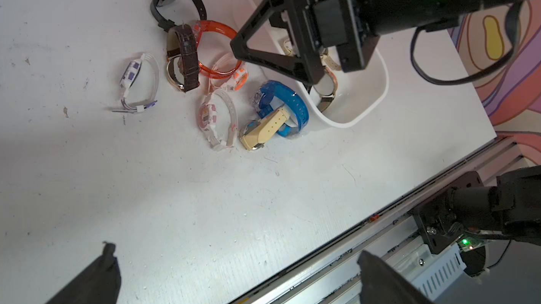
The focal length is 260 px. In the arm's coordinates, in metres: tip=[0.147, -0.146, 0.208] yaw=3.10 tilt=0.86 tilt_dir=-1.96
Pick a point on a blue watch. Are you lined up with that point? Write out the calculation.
Blue watch: at (273, 88)
Going straight down, the gripper lands at: (166, 235)
Gap right in the image ≈ 0.109 m
Gap up in the image ≈ 0.159 m
Image right, in the arm's axes = (cos(yaw), sin(yaw)) = (cos(3.10), sin(3.10)) = (-0.999, 0.042)
Image up, in the arm's axes = (-sin(yaw), cos(yaw)) = (-0.042, -0.999)
Move = gap right × image right + gap up × image up = 0.109 × (-0.999, 0.042) + 0.159 × (-0.042, -0.999) = (-0.116, -0.154) m
Goal = tip + move = (0.147, -0.146) + (-0.116, -0.154) = (0.031, -0.300) m
Length of the move = √((-0.116)² + (-0.154)²) = 0.193 m
Lined up (within 0.02 m)? 0.193 ≥ 0.02, so no
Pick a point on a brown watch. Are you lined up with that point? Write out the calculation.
Brown watch: at (182, 39)
Going straight down, the gripper lands at: (166, 235)
Gap right in the image ≈ -0.008 m (as if seen from straight overhead; perspective puts the point's pixel right of the landing spot)
Gap up in the image ≈ 0.183 m
Image right, in the arm's axes = (cos(yaw), sin(yaw)) = (cos(3.10), sin(3.10)) = (-0.999, 0.042)
Image up, in the arm's axes = (-sin(yaw), cos(yaw)) = (-0.042, -0.999)
Move = gap right × image right + gap up × image up = -0.008 × (-0.999, 0.042) + 0.183 × (-0.042, -0.999) = (0.000, -0.183) m
Goal = tip + move = (0.147, -0.146) + (0.000, -0.183) = (0.147, -0.329) m
Length of the move = √(0.000² + (-0.183)²) = 0.183 m
Lined up (within 0.02 m)? 0.183 ≥ 0.02, so no
